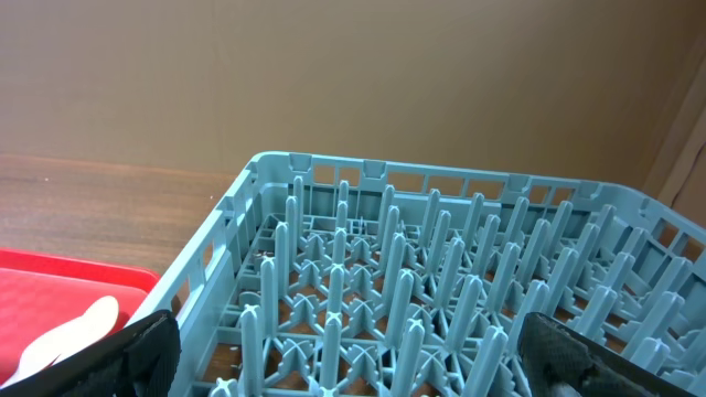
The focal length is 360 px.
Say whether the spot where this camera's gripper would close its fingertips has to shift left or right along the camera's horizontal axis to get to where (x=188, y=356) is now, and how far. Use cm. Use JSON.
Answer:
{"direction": "left", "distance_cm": 11.3}

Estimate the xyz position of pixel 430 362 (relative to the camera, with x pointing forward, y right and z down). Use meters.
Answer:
(0.282, 0.064, 0.130)

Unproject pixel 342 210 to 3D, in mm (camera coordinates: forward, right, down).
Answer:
(431, -8, 15)

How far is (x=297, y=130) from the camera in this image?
58.4cm

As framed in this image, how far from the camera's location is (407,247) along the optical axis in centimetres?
42.3

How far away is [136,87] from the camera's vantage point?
1.851ft

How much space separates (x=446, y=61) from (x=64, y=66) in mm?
589

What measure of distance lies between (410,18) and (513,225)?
318 mm

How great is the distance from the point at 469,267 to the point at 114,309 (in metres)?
0.361

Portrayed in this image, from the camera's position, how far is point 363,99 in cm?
55.8

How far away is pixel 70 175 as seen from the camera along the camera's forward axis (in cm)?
56.4

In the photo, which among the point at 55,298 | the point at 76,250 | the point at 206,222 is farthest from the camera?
the point at 76,250

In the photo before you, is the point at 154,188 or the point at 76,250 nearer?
the point at 76,250

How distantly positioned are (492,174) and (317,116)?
0.281 m

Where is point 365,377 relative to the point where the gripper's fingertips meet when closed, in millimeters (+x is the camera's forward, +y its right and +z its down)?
(188, 13, 108)

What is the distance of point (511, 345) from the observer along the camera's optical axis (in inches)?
12.31

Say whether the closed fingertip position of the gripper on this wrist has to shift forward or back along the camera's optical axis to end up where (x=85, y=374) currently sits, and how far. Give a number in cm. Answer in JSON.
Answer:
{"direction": "back", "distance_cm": 3.2}

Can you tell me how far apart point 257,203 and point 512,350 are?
1.011 ft

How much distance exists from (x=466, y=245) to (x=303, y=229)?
0.201 m

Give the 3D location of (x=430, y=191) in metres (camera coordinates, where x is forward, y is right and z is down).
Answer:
(0.451, 0.102, -0.008)

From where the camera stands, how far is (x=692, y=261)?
370 millimetres

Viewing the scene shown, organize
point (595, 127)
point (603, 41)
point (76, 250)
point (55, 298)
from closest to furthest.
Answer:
1. point (55, 298)
2. point (76, 250)
3. point (603, 41)
4. point (595, 127)

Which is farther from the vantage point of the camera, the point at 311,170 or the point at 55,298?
the point at 311,170

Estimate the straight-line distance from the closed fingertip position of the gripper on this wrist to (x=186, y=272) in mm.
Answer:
187

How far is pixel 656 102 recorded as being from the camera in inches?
21.36

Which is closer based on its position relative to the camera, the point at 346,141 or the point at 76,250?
the point at 76,250

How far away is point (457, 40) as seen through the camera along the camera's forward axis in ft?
1.692
